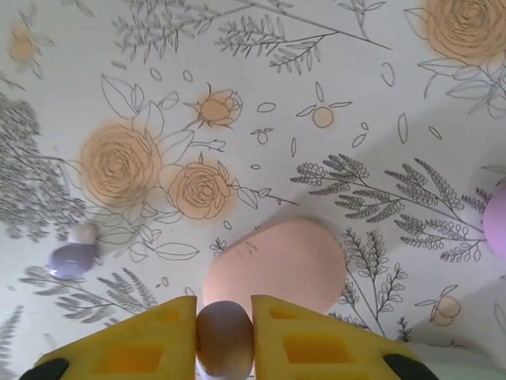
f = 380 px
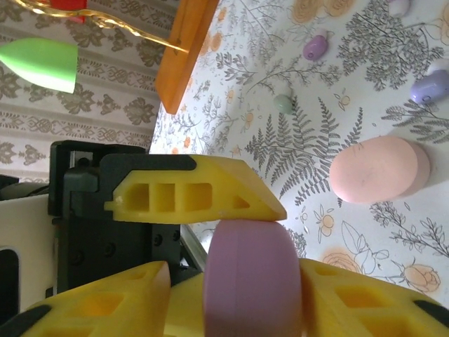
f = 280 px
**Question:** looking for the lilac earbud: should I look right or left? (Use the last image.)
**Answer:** right

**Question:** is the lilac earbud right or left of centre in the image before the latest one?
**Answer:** left

